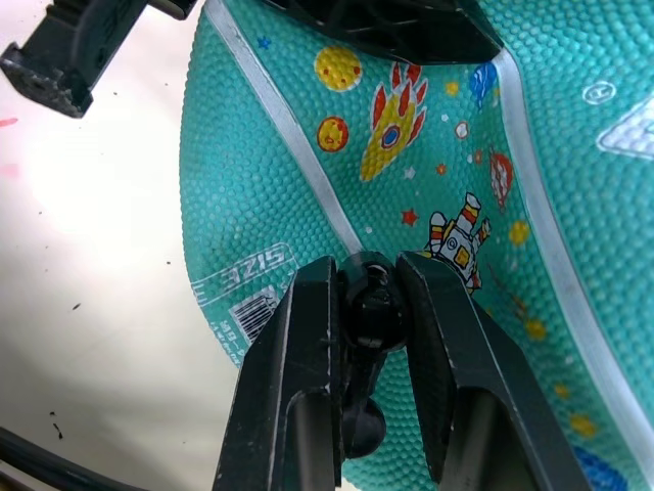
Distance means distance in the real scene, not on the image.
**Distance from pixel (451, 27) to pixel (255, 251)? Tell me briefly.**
Close to 7.7 centimetres.

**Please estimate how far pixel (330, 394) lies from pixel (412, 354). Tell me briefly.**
Roughly 3.2 centimetres in a straight line.

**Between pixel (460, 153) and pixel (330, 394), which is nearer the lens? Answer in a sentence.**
Pixel (330, 394) is nearer.

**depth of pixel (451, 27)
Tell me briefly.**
Approximately 9.5 centimetres.

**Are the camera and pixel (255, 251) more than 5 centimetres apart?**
yep

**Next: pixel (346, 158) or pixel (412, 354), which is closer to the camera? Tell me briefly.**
Pixel (412, 354), by the look of it.

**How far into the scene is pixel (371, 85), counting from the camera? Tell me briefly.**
Approximately 11.2 centimetres.

